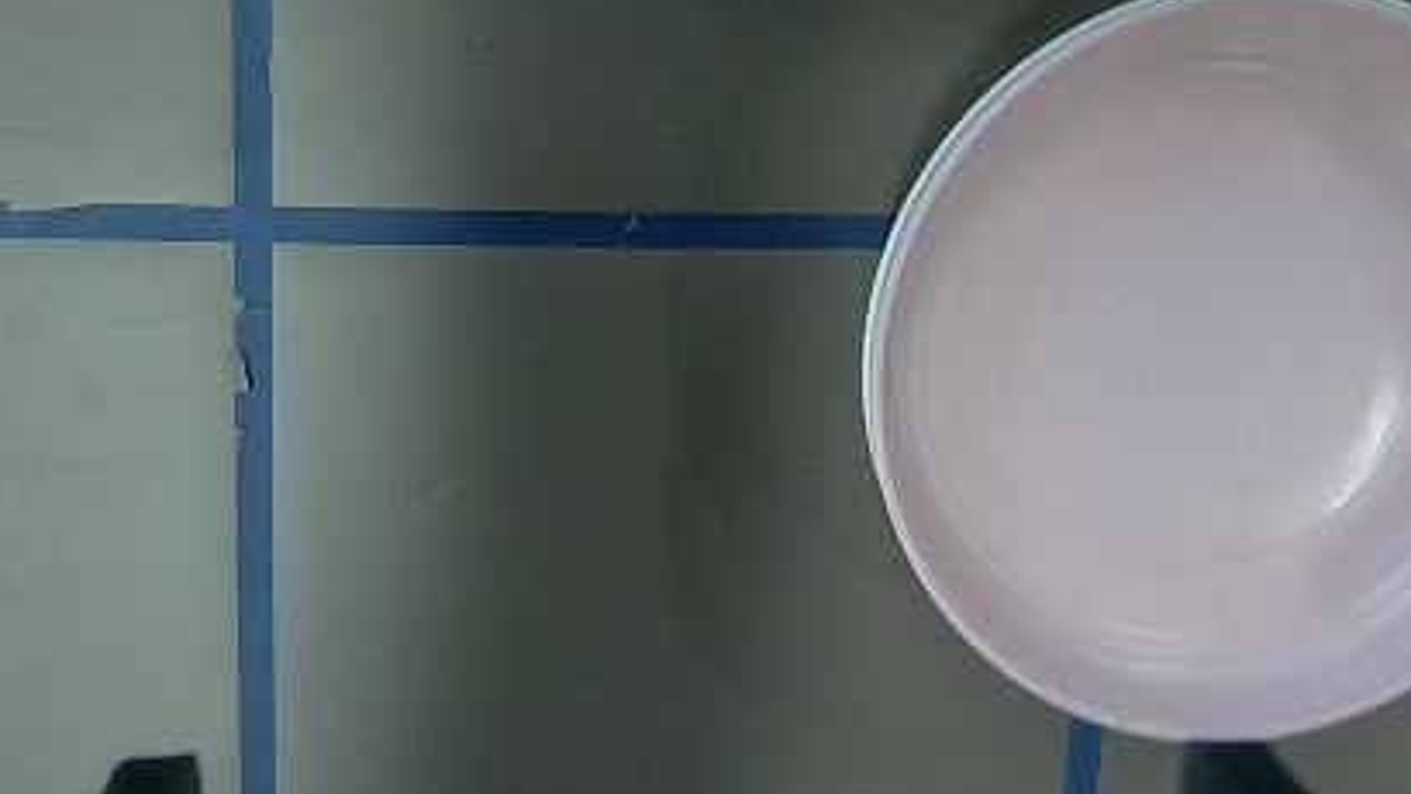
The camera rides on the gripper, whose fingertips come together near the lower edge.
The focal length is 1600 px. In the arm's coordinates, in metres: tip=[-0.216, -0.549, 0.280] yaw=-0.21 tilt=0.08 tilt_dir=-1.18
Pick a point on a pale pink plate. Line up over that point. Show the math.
Pale pink plate: at (1243, 326)
Where the gripper would land: (555, 243)
Offset right in the image ~ 0.190 m
Offset up in the image ~ -0.026 m
Image right, in the arm's axes = (cos(yaw), sin(yaw)) = (cos(-0.21), sin(-0.21)) = (0.978, -0.208)
Image up, in the arm's axes = (-sin(yaw), cos(yaw)) = (0.208, 0.978)
Move = offset right * image right + offset up * image up = 0.190 * (0.978, -0.208) + (-0.026) * (0.208, 0.978) = (0.180, -0.065) m
Target = tip + move = (-0.216, -0.549) + (0.180, -0.065) = (-0.036, -0.614) m
Length of the move = sqrt(0.180**2 + (-0.065)**2) = 0.191 m
Lined up already (within 0.02 m)? 0.191 >= 0.02, so no
